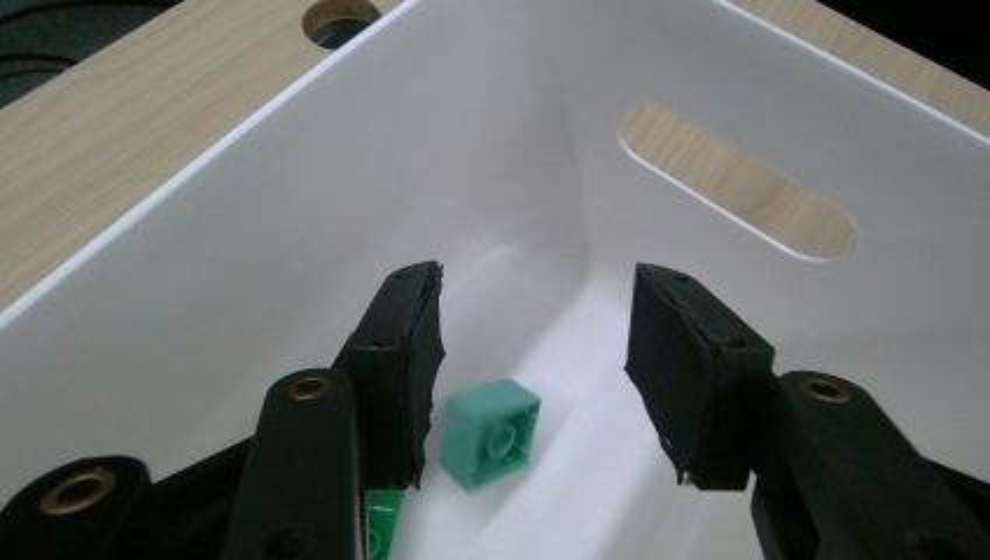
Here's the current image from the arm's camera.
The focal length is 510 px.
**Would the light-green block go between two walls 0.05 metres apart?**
yes

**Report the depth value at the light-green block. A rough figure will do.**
approx. 0.18 metres

